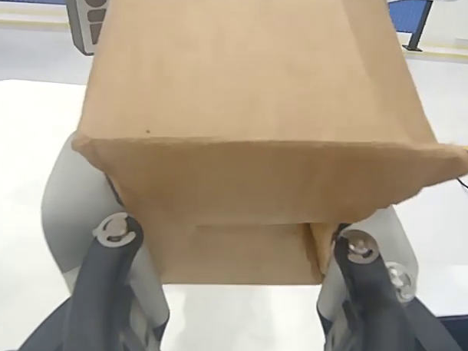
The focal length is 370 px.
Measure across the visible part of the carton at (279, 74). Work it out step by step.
Actual size ≈ 8.5 cm
Edge pixels: (113, 186), (386, 3)
Size in pixels = √((386 - 113)² + (186 - 3)²) = 329 px
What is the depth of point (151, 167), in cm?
7.7
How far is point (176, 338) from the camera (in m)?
0.308
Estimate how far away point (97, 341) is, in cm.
6.8
